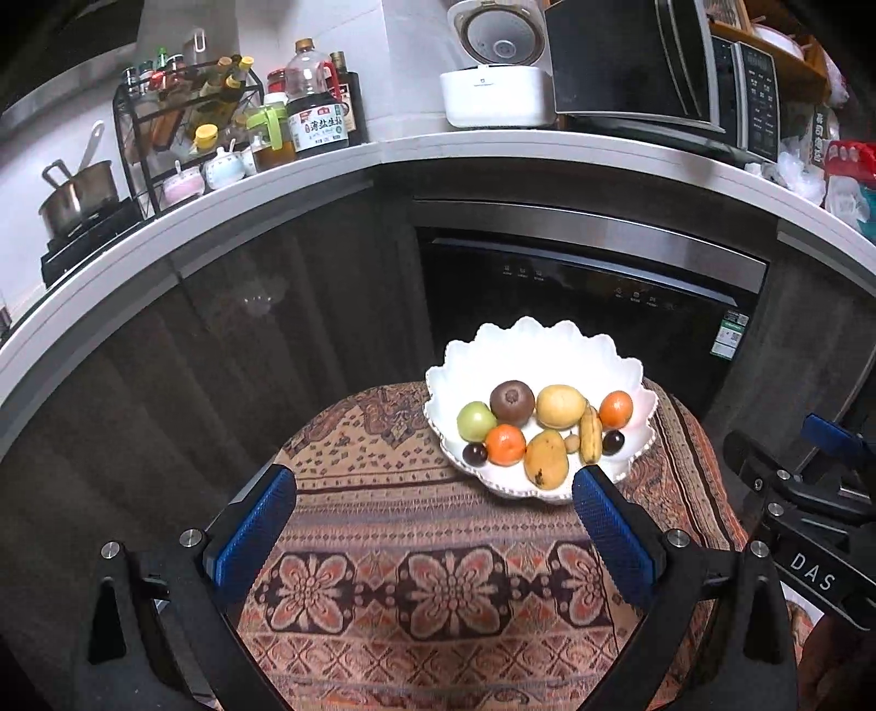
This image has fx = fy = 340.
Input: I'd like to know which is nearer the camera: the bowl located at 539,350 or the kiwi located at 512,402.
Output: Should be the kiwi.
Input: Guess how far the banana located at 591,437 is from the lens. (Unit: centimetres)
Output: 35.4 cm from the camera.
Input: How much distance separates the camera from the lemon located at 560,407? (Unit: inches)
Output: Somewhere near 14.8 in.
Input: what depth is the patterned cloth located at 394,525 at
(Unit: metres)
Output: Roughly 0.343 m.
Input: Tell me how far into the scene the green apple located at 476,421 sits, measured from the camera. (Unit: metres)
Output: Maybe 0.384 m.
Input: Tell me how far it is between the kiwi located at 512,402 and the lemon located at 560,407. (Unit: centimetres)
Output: Just about 6.1 cm.
